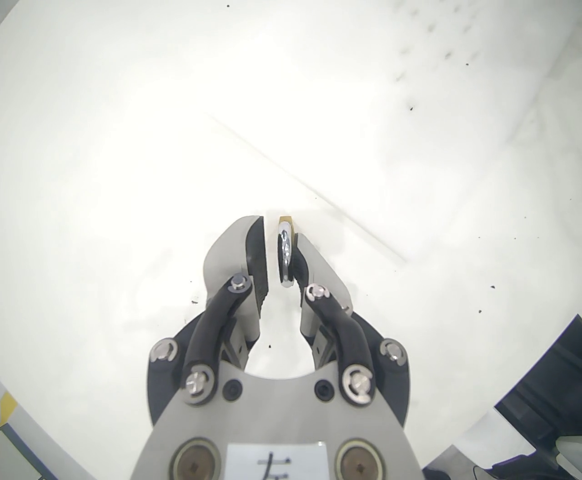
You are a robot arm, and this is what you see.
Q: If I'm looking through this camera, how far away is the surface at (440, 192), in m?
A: 0.166 metres
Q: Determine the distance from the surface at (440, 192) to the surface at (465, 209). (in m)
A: 0.025 metres
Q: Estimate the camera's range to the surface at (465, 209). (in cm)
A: 16.6 centimetres
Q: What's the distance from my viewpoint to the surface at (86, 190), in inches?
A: 6.9 inches
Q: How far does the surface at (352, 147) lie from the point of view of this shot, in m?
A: 0.165 metres
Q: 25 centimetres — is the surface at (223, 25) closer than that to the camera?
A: Yes
